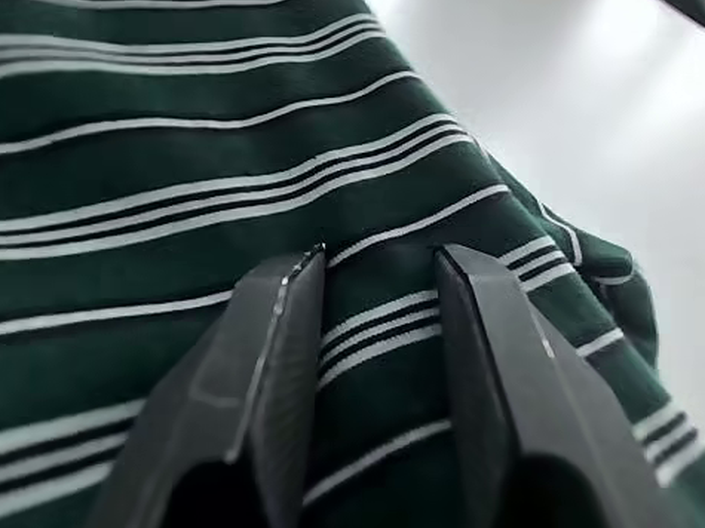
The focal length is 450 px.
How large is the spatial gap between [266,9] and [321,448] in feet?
0.427

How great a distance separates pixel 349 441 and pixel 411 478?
0.039 ft

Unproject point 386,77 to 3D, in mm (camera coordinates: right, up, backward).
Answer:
(9, 52, -123)

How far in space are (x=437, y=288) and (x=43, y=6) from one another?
0.394 feet

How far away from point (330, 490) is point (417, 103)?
93mm

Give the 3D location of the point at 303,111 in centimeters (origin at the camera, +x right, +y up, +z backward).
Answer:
(-1.3, 4.0, -11.8)

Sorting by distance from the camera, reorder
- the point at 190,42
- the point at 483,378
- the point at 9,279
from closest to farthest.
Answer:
the point at 483,378, the point at 9,279, the point at 190,42

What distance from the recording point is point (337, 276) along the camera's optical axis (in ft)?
0.317

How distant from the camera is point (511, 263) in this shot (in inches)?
3.86

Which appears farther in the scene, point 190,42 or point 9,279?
point 190,42

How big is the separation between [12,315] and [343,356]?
5.8 cm

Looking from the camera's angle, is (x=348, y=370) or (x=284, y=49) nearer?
(x=348, y=370)

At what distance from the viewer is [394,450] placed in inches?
3.08

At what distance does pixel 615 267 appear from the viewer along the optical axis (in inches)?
4.42

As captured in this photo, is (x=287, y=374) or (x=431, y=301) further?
(x=431, y=301)

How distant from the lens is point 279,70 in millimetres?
125

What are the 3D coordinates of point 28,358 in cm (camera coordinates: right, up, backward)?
(-5.4, -1.6, -7.8)

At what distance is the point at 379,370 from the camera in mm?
86

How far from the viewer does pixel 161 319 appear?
8.8cm

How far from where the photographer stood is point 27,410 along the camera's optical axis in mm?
74

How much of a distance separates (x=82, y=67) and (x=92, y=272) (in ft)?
0.184

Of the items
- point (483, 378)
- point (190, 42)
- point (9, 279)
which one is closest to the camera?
point (483, 378)

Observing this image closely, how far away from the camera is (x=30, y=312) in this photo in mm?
81
